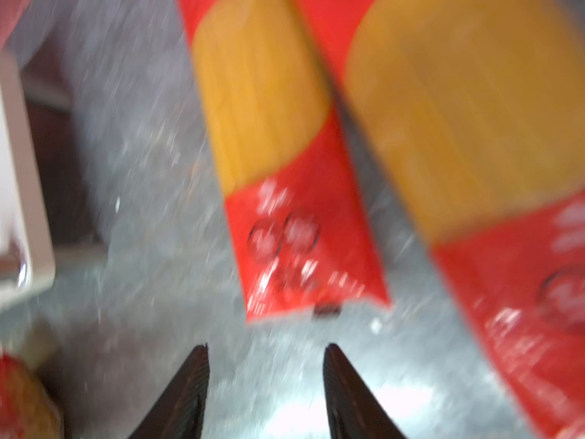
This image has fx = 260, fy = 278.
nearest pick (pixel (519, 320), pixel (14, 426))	pixel (519, 320)
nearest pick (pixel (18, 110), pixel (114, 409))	pixel (18, 110)
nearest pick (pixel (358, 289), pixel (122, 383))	pixel (358, 289)
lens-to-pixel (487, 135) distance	11.4 centimetres
